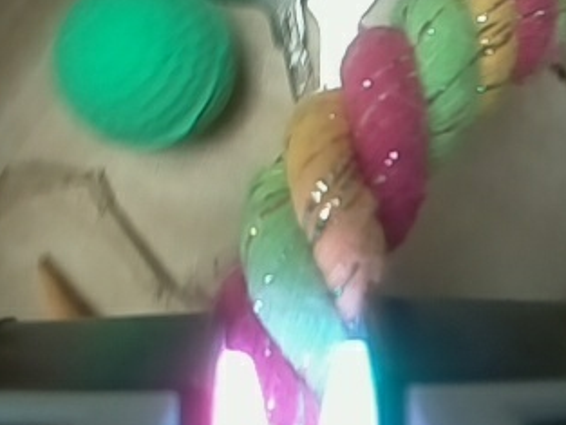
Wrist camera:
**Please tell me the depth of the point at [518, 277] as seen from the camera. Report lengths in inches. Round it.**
6 in

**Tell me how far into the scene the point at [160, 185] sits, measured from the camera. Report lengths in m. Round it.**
0.15 m

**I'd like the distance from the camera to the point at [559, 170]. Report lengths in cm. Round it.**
15 cm

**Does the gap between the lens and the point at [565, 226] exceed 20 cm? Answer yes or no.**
no

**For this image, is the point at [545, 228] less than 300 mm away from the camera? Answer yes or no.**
yes

